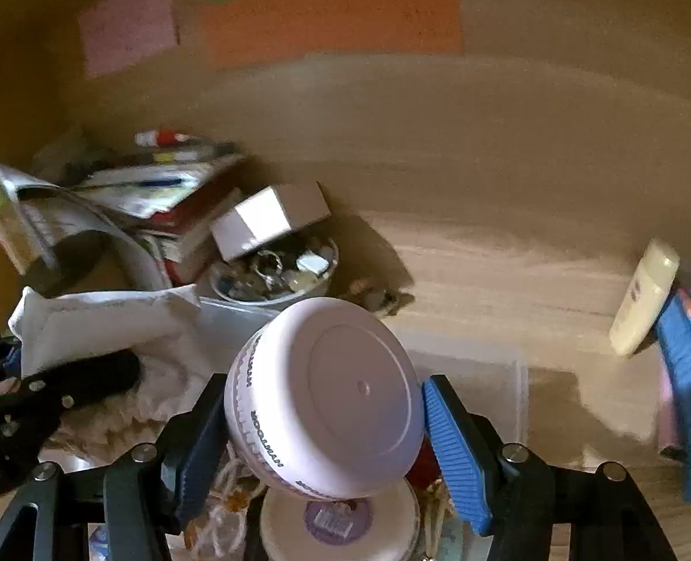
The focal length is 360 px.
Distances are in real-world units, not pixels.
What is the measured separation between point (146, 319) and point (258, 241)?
0.139 meters

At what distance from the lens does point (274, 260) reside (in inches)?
11.05

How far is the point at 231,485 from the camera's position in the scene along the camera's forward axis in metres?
0.159

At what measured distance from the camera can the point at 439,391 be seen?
0.107 meters

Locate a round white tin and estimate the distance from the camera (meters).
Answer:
(339, 536), 0.122 meters

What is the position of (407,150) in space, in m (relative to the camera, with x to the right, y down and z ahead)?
(0.049, -0.101, 0.266)

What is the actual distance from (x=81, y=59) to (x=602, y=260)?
58.1 centimetres

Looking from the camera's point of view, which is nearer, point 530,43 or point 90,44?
point 530,43

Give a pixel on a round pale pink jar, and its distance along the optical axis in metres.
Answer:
[333, 401], 0.094 metres

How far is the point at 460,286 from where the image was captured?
32.3 cm

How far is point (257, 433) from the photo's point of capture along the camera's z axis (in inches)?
3.31

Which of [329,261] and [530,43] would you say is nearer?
[530,43]

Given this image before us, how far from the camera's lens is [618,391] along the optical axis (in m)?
0.221

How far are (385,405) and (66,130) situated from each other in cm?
50.1

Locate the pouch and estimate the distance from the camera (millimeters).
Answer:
(110, 319), 124 millimeters

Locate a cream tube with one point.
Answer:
[643,296]

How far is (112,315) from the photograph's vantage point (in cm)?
12.5

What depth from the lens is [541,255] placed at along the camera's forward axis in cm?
27.8

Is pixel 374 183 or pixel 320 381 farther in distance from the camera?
pixel 374 183

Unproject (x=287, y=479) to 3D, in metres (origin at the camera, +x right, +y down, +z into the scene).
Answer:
(-0.014, 0.051, 0.082)

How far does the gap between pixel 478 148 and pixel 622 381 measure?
22.4 centimetres
